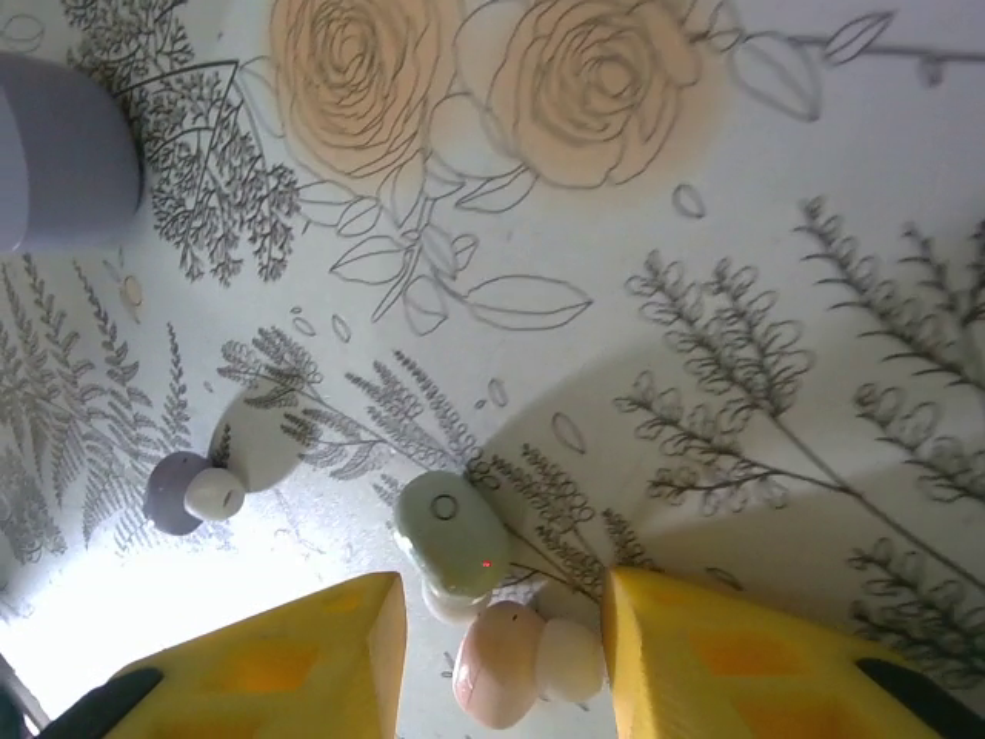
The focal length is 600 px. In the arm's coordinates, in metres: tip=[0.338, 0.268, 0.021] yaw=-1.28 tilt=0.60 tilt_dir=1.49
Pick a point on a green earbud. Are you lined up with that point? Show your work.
Green earbud: at (450, 535)
Going straight down, the gripper lands at: (522, 580)
Error right in the picture ≈ -0.008 m
Error up in the picture ≈ 0.010 m
Picture right, in the arm's axes = (cos(yaw), sin(yaw)) = (cos(-1.28), sin(-1.28)) = (0.287, -0.958)
Picture up, in the arm's axes = (-sin(yaw), cos(yaw)) = (0.958, 0.287)
Move = error right × picture right + error up × picture up = -0.008 × (0.287, -0.958) + 0.010 × (0.958, 0.287) = (0.007, 0.011) m
Goal = tip + move = (0.338, 0.268) + (0.007, 0.011) = (0.345, 0.279) m
Distance to move = √(0.007² + 0.011²) = 0.013 m
Lined up (within 0.02 m)? 0.013 < 0.02, so yes
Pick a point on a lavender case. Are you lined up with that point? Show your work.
Lavender case: at (54, 147)
Going straight down, the gripper lands at: (522, 580)
Error right in the picture ≈ -0.092 m
Error up in the picture ≈ 0.073 m
Picture right, in the arm's axes = (cos(yaw), sin(yaw)) = (cos(-1.28), sin(-1.28)) = (0.287, -0.958)
Picture up, in the arm's axes = (-sin(yaw), cos(yaw)) = (0.958, 0.287)
Move = error right × picture right + error up × picture up = -0.092 × (0.287, -0.958) + 0.073 × (0.958, 0.287) = (0.044, 0.109) m
Goal = tip + move = (0.338, 0.268) + (0.044, 0.109) = (0.382, 0.377) m
Distance to move = √(0.044² + 0.109²) = 0.118 m
Lined up (within 0.02 m)? 0.118 ≥ 0.02, so no
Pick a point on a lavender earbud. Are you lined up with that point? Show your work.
Lavender earbud: at (194, 493)
Going straight down, the gripper lands at: (522, 580)
Error right in the picture ≈ -0.079 m
Error up in the picture ≈ 0.000 m
Picture right, in the arm's axes = (cos(yaw), sin(yaw)) = (cos(-1.28), sin(-1.28)) = (0.287, -0.958)
Picture up, in the arm's axes = (-sin(yaw), cos(yaw)) = (0.958, 0.287)
Move = error right × picture right + error up × picture up = -0.079 × (0.287, -0.958) + 0.000 × (0.958, 0.287) = (-0.023, 0.076) m
Goal = tip + move = (0.338, 0.268) + (-0.023, 0.076) = (0.315, 0.344) m
Distance to move = √((-0.023)² + 0.076²) = 0.079 m
Lined up (within 0.02 m)? 0.079 ≥ 0.02, so no
